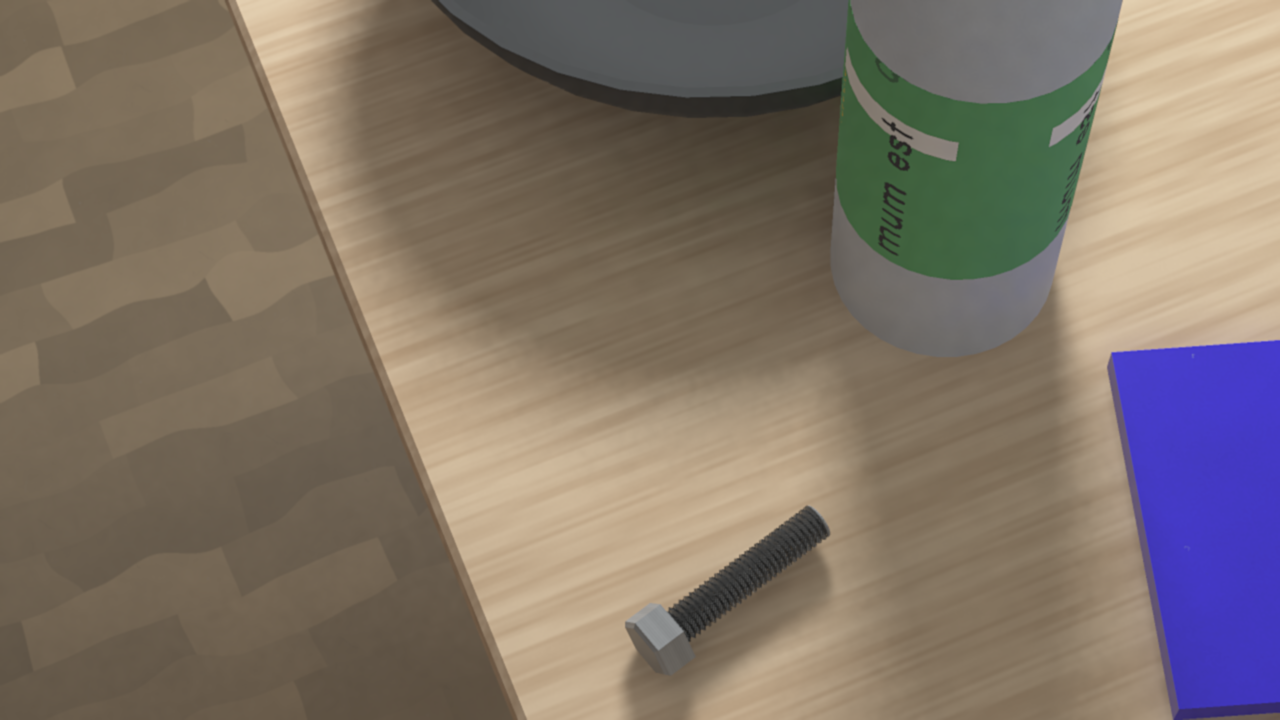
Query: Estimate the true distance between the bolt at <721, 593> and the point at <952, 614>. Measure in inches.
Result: 2.3 in
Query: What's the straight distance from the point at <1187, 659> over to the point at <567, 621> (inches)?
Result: 5.9 in
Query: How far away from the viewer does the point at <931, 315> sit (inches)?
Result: 22.0 in
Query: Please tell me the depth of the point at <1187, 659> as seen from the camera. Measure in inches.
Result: 20.7 in
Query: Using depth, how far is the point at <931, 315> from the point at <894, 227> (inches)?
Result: 1.5 in
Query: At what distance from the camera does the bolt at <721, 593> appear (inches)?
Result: 21.0 in
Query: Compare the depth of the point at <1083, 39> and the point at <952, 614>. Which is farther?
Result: the point at <952, 614>
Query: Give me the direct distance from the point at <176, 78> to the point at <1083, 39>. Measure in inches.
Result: 54.0 in
